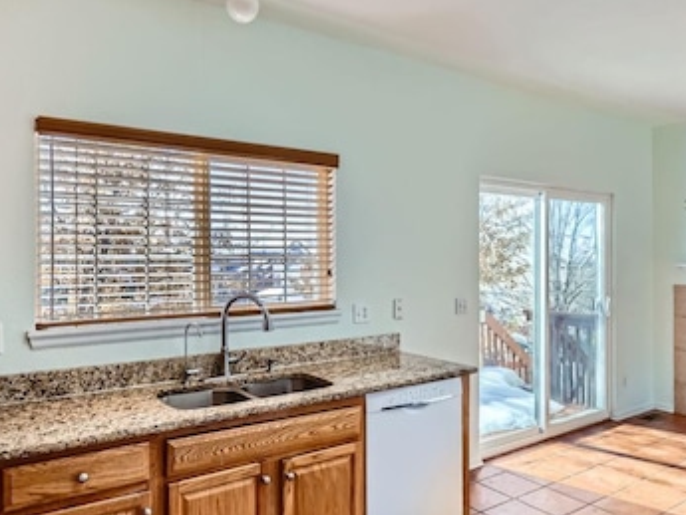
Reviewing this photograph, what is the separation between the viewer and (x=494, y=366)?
4163 mm

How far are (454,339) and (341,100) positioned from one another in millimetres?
1622

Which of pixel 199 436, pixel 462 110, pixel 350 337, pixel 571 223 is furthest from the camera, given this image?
pixel 571 223

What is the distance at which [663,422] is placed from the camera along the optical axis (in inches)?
195

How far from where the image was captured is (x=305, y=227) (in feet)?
10.1

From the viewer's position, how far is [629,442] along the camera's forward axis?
4.42 m

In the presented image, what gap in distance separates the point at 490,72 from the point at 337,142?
1254 mm

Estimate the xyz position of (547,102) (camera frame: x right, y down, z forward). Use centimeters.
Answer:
(150, -114, 435)

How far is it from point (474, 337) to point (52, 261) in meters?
2.54

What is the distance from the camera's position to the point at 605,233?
16.0 ft

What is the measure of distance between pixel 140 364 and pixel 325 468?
2.89 feet

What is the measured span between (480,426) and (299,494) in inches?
79.0

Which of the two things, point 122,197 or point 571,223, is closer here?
point 122,197

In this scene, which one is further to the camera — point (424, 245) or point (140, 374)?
point (424, 245)

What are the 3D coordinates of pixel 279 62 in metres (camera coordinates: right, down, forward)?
(-0.31, -0.97, 2.95)

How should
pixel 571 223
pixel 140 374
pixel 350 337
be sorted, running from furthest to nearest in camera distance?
pixel 571 223 → pixel 350 337 → pixel 140 374

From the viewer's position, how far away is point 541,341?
4.45 meters

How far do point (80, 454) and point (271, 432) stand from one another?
2.25 ft

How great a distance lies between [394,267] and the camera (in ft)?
11.2

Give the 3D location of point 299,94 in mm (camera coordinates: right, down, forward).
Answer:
(-220, -827, 3021)

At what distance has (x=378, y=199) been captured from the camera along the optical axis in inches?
132

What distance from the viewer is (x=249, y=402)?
2.29 metres

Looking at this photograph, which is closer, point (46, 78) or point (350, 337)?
point (46, 78)
